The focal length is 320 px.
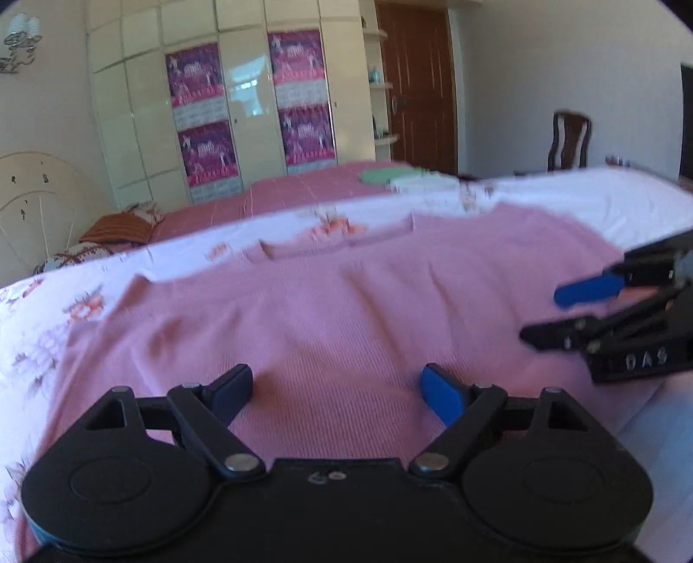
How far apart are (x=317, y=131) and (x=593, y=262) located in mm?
2323

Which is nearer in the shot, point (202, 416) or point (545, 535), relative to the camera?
point (545, 535)

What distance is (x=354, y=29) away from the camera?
5.959 ft

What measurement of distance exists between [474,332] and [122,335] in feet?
0.844

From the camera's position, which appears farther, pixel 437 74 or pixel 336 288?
pixel 437 74

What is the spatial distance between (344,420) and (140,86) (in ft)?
8.167

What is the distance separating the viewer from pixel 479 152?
2.902m

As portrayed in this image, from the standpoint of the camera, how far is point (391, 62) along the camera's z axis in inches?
94.56

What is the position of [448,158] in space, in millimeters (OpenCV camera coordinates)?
(1173, -1457, 3117)

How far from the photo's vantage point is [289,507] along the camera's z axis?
0.048 meters

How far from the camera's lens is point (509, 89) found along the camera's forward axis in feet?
7.059

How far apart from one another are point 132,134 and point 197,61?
0.686 meters

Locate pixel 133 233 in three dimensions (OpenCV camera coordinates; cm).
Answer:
(-97.5, -29.1, 129.2)

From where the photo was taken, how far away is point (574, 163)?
181.8 cm

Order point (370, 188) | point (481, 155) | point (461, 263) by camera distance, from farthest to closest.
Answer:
point (481, 155)
point (370, 188)
point (461, 263)

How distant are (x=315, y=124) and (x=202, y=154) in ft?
2.814

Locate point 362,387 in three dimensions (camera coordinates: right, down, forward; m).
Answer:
(0.012, 0.045, 0.153)

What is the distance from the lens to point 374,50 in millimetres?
2254

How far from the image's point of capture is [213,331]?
8.20 inches

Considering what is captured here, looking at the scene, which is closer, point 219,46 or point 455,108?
point 219,46

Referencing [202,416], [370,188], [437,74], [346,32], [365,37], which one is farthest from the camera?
[437,74]

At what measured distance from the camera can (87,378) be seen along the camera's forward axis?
0.584ft

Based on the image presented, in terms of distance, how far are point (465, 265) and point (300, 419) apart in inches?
7.26
